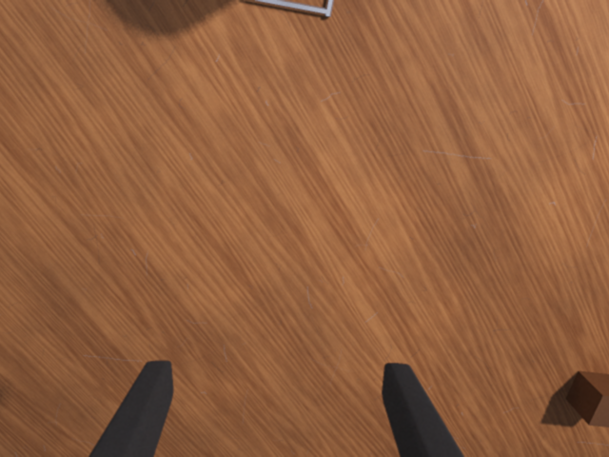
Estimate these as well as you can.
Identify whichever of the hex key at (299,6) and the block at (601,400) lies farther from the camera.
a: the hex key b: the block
b
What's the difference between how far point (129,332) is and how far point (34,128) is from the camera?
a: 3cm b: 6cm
b
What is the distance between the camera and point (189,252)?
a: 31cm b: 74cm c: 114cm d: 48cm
a
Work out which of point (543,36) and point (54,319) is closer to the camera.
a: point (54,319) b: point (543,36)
b
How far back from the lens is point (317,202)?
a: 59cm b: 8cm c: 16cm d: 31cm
d
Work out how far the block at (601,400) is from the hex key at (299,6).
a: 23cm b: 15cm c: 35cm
c
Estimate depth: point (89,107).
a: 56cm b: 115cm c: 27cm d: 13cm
c
